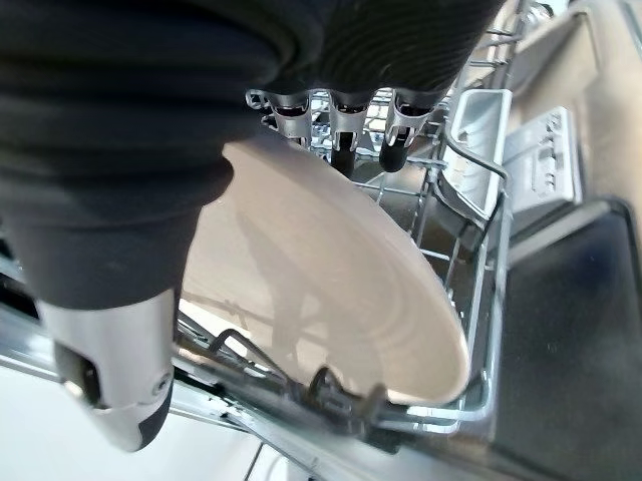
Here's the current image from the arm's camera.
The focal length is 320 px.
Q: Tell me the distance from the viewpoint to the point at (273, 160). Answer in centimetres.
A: Around 7.6 centimetres.
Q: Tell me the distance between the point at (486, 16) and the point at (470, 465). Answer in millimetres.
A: Around 186 millimetres.
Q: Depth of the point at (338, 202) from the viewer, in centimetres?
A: Around 7.7 centimetres.
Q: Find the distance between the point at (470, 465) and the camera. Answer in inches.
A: Around 6.2 inches.
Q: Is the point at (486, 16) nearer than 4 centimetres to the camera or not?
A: No.
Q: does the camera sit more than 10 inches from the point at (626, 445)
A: No.
